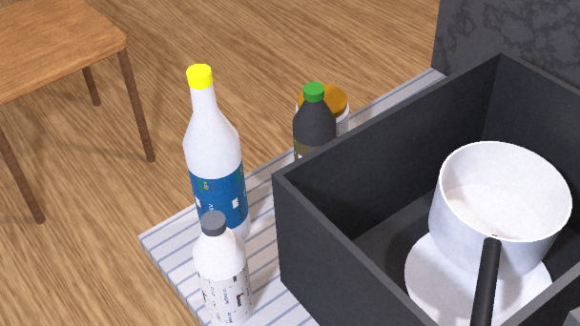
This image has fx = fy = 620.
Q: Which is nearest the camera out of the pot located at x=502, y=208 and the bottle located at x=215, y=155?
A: I'd say the bottle.
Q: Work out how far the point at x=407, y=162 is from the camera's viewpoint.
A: It's about 89.7 cm away.
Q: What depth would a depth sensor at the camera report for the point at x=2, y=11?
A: Looks like 177.9 cm.
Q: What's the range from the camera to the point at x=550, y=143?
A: About 88.5 cm.
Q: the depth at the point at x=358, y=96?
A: It's 215.4 cm away.
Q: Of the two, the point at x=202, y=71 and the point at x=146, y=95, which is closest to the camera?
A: The point at x=202, y=71 sits closer.
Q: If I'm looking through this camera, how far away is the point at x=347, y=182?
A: It's about 82.9 cm away.
